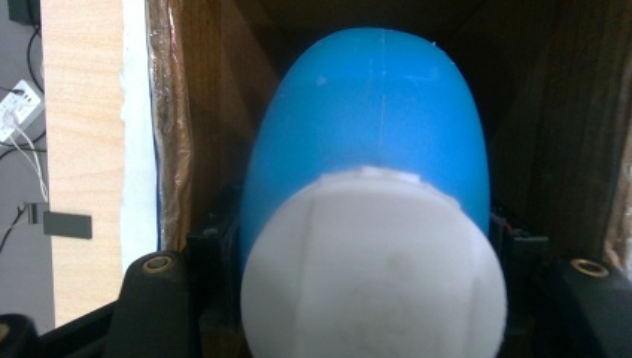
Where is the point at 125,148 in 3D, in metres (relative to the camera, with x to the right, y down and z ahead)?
(-0.148, -0.024, 0.251)

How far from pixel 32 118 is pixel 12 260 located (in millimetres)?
465

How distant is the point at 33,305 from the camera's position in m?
1.043

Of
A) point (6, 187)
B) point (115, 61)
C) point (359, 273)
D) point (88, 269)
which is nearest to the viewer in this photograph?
point (359, 273)

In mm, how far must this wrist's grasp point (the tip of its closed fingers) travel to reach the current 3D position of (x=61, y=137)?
279

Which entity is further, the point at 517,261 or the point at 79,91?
the point at 79,91

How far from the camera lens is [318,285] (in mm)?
52

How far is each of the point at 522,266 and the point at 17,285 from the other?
57.00 inches

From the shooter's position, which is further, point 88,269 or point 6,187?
point 6,187

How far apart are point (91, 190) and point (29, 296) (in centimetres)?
113.1

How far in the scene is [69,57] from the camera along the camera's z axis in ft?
0.858

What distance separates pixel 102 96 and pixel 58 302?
0.193 m

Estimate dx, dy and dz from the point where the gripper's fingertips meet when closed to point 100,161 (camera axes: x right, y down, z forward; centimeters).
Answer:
(-19.0, -2.2, 15.6)

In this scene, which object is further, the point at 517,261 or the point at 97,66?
the point at 97,66

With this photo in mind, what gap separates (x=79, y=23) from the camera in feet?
0.840

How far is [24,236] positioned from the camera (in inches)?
40.00

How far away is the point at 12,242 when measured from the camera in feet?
3.363

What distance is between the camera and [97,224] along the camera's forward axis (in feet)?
0.911

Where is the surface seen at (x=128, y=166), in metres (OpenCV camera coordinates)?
(-0.147, -0.010, 0.252)

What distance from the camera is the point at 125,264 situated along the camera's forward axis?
0.262 metres

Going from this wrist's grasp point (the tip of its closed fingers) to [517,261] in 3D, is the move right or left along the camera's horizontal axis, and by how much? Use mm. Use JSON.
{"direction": "right", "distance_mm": 34}

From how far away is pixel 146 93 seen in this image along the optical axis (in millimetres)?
244

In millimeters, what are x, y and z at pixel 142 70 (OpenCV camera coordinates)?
(-131, -81, 241)

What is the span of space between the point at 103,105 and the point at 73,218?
10.4cm

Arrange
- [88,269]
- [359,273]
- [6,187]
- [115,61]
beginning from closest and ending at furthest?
[359,273], [115,61], [88,269], [6,187]

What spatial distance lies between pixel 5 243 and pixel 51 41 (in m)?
1.140

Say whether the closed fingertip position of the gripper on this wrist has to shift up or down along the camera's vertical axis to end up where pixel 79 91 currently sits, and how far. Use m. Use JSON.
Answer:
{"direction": "up", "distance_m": 0.079}
